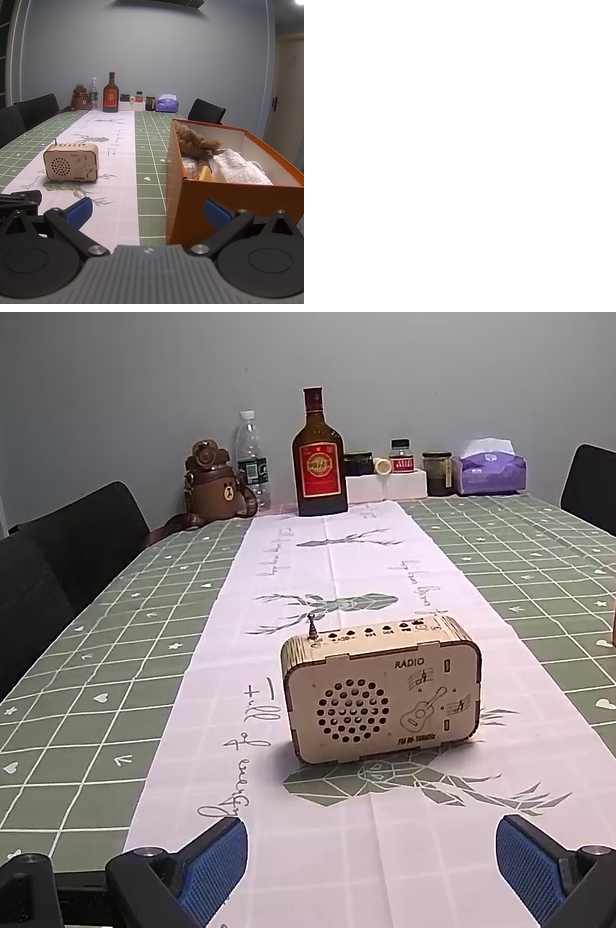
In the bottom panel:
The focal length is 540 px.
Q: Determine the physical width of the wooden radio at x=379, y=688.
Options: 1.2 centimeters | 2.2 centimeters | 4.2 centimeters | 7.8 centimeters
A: 7.8 centimeters
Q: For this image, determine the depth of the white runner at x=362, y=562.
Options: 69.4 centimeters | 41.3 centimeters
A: 69.4 centimeters
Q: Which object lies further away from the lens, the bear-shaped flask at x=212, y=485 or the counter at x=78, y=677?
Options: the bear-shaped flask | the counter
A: the bear-shaped flask
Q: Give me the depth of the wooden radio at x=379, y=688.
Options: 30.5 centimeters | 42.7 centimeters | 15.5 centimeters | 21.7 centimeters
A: 30.5 centimeters
